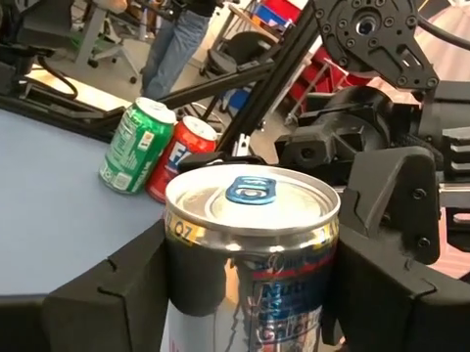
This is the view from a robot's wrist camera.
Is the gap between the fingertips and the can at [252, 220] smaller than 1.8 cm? no
